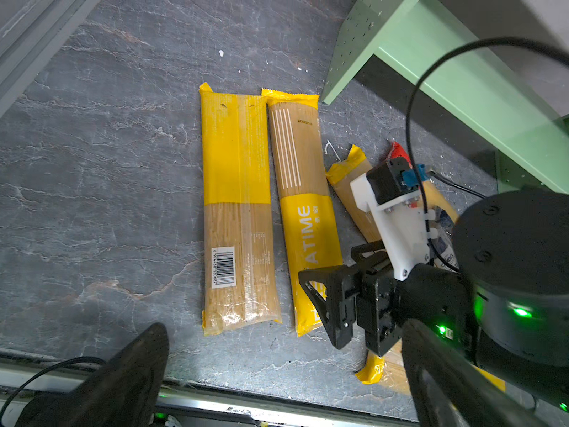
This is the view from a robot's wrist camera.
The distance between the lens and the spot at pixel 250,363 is 27.4 centimeters.
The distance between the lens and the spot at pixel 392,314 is 20.5 centimeters.
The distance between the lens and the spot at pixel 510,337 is 12.2 centimeters.
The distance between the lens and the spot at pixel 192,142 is 30.0 centimeters.
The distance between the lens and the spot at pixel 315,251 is 30.1 centimeters.
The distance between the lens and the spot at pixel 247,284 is 26.1 centimeters.
